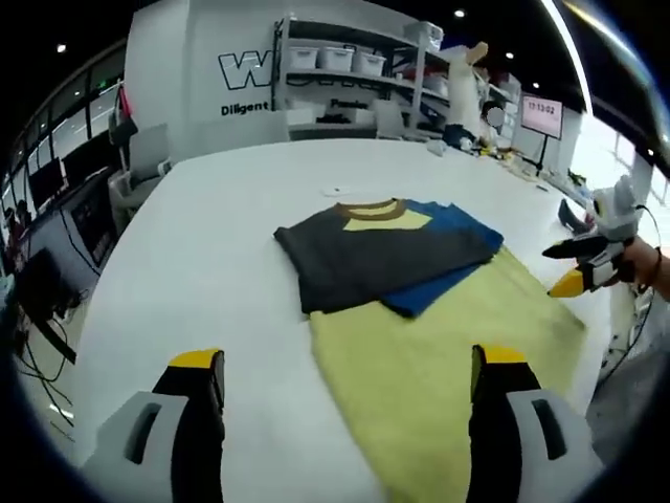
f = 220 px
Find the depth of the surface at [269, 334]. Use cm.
19.1 cm.
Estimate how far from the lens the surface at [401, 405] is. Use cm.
About 14.3 cm from the camera.
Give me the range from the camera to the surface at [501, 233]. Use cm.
Maybe 37.2 cm.
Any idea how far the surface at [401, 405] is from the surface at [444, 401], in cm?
Roughly 3.9 cm in a straight line.
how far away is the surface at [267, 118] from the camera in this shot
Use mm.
Depth: 875 mm.
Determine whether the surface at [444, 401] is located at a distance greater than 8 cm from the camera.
Yes
